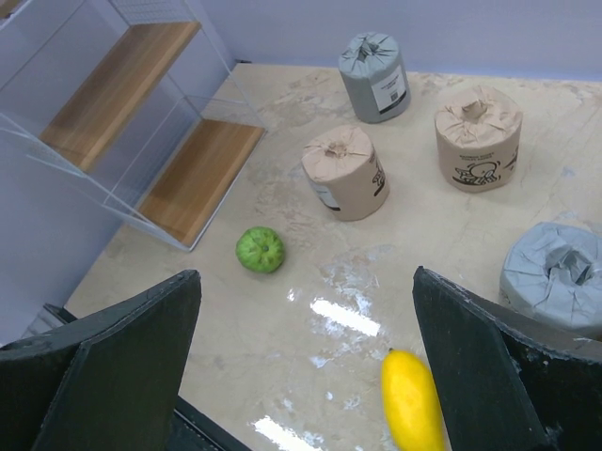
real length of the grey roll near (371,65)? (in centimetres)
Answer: The span of the grey roll near (371,65) along its longest direction is 14.9cm.
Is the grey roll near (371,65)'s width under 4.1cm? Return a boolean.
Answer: false
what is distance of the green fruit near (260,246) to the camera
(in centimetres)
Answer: The green fruit near (260,246) sits 56.1cm from the camera.
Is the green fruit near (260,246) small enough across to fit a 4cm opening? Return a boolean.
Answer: false
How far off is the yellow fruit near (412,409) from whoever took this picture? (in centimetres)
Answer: Relative to the camera, the yellow fruit near (412,409) sits at a depth of 39.5cm.
